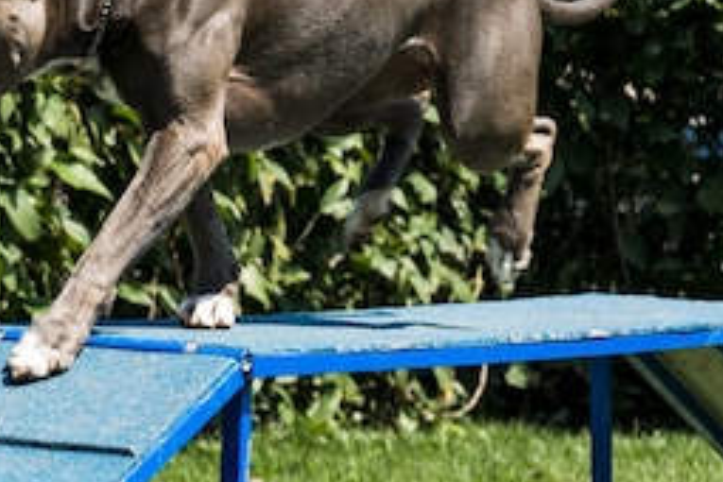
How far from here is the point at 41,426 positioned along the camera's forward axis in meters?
4.21

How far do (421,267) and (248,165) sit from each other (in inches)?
45.5

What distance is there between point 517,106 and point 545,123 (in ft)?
1.33

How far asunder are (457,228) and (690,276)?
1056 millimetres

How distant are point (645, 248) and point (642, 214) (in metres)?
0.15

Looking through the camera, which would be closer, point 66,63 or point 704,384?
point 66,63

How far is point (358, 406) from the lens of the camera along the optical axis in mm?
10173

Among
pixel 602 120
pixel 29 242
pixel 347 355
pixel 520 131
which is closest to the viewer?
pixel 347 355

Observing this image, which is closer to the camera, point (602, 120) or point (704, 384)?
point (704, 384)

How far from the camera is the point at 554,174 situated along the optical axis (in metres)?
10.5

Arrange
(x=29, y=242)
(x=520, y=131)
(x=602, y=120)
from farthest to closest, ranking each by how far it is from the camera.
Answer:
(x=602, y=120), (x=29, y=242), (x=520, y=131)

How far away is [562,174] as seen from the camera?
411 inches

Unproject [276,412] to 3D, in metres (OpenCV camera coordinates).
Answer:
(-0.34, 0.69, 9.79)

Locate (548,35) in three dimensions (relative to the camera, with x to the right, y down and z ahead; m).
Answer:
(0.79, -0.87, 10.37)

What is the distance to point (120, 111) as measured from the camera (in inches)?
346

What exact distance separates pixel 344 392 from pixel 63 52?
5545 millimetres

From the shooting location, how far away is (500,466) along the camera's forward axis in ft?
31.0

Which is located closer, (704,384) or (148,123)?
(148,123)

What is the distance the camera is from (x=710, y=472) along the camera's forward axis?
30.9ft

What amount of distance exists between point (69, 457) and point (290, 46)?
111 cm

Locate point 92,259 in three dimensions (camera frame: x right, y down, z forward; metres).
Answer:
(-0.49, 0.03, 4.44)

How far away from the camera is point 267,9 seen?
478cm

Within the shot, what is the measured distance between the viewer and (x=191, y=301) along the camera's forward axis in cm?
500
